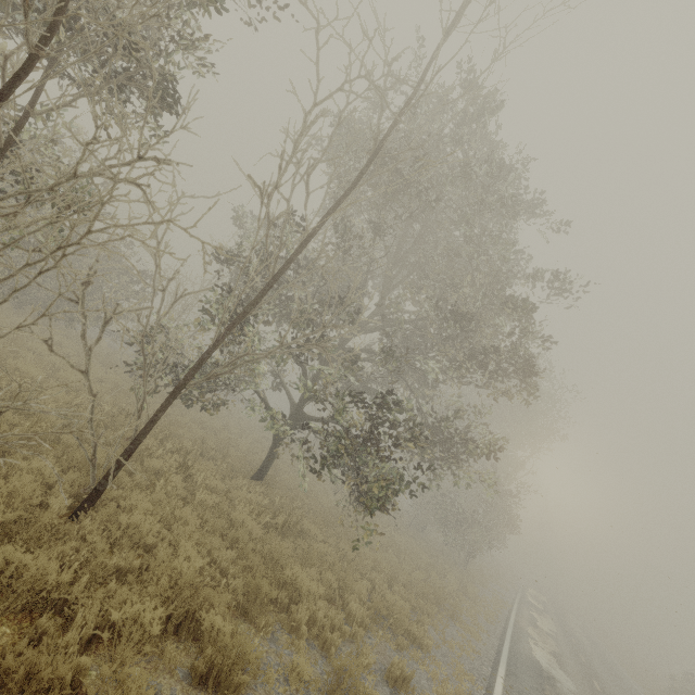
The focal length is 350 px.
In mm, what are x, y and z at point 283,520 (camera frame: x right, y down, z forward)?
(-1797, 4899, 9828)

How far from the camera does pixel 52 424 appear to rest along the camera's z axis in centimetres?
819

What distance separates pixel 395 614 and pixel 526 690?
16.0 feet

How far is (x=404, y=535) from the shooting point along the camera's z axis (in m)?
20.3

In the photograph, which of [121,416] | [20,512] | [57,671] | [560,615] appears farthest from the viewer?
[560,615]

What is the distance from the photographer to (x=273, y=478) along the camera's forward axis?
552 inches

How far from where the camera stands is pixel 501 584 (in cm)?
2931

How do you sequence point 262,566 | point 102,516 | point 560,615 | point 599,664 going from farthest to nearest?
point 560,615
point 599,664
point 262,566
point 102,516

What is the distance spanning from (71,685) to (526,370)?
38.0 ft

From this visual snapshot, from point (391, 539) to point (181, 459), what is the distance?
478 inches

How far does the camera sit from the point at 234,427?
21.4 metres

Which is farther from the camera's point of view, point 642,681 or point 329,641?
point 642,681

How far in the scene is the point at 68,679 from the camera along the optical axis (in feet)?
10.8

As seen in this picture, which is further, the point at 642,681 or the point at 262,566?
the point at 642,681

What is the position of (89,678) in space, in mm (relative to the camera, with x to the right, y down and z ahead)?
(-2731, 3501, 3680)

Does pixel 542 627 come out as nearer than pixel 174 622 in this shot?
No

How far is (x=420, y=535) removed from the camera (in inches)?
1042

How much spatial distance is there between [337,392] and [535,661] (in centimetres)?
1388

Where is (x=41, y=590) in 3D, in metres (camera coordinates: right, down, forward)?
(-3.67, 2.91, 4.17)

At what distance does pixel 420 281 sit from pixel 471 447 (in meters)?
6.55
